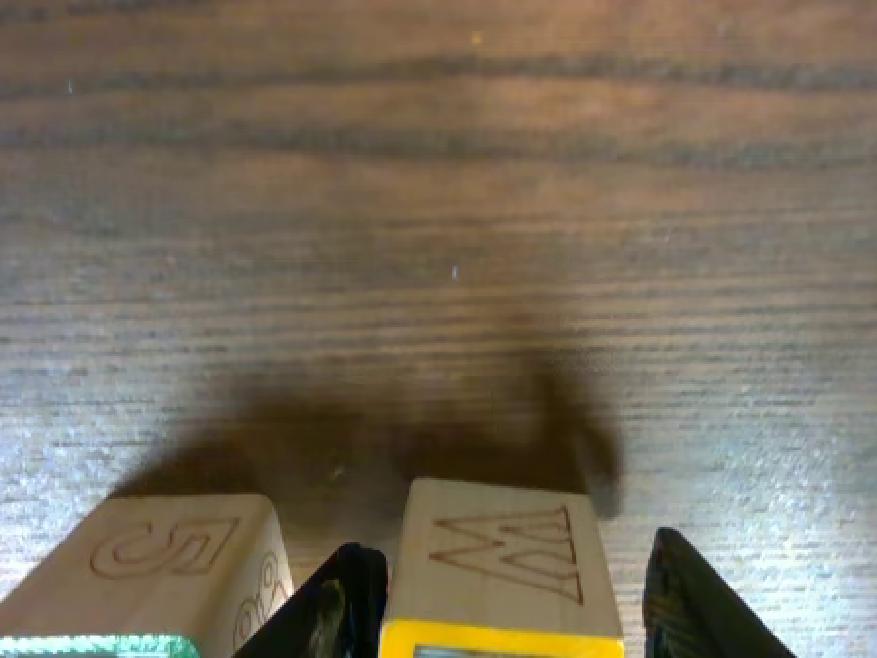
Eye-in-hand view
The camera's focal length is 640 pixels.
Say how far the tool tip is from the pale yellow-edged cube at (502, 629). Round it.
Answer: 0.02 meters
